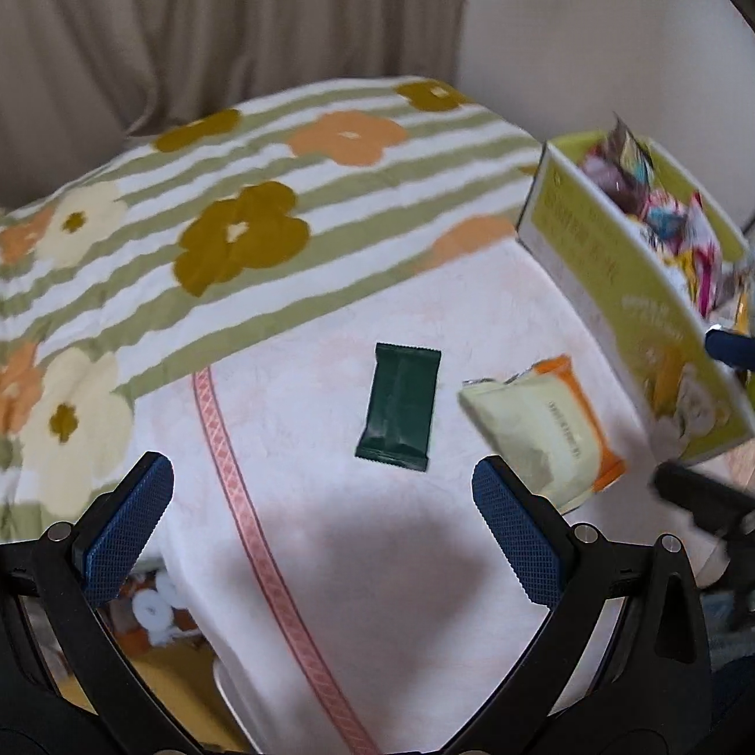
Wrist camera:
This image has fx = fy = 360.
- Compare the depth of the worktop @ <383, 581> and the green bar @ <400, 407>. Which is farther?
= green bar
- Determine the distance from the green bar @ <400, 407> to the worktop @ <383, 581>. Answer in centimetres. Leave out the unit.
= 12.7
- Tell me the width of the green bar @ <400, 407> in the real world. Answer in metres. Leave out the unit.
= 0.049
